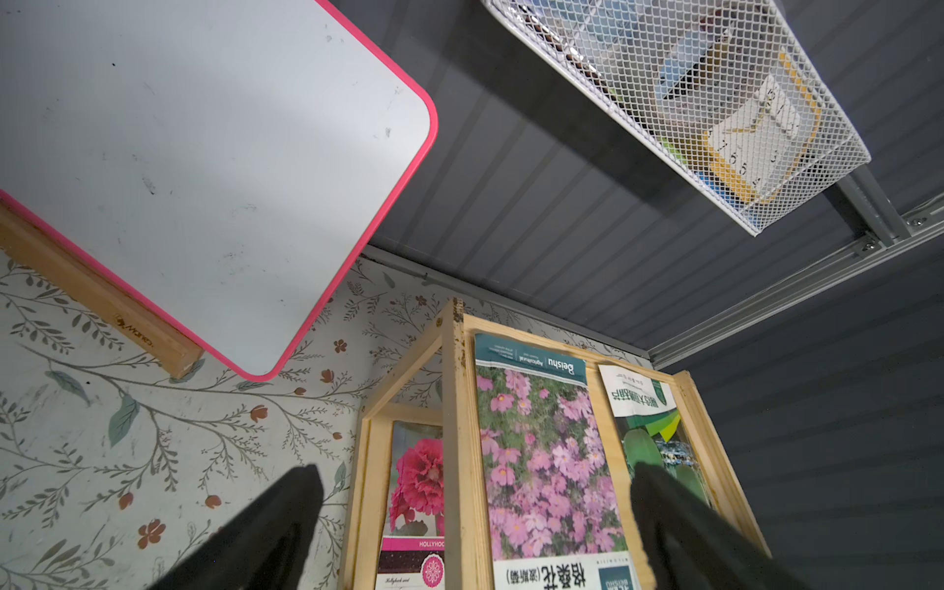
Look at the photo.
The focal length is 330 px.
Along the hand's own axes, what displacement gets it to the pink-framed whiteboard @ x=218, y=138? Reply in plain English.
To get to the pink-framed whiteboard @ x=218, y=138: 19.5 centimeters left, 7.4 centimeters up and 21.6 centimeters forward.
